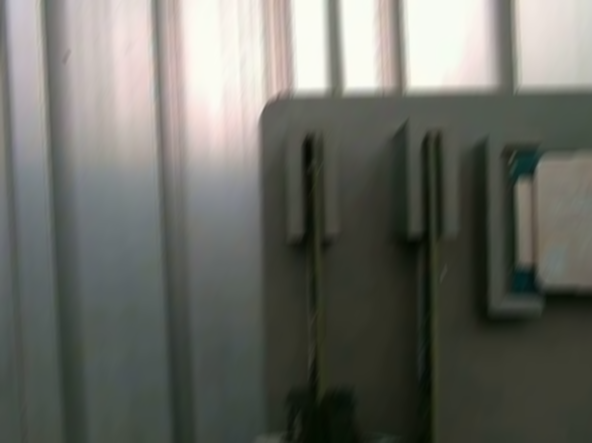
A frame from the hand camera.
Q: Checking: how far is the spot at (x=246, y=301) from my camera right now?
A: 7.3 in or so.
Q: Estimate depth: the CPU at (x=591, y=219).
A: That's 6.6 in.
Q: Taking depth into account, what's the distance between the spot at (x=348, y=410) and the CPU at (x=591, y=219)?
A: Approximately 3.9 in.
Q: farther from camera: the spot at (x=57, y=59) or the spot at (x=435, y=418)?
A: Farther: the spot at (x=57, y=59)
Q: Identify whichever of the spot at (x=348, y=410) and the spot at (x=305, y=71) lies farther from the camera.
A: Looks like the spot at (x=305, y=71).
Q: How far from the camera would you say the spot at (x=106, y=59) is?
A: Around 7.5 in.
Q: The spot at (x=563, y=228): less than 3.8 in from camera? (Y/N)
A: N
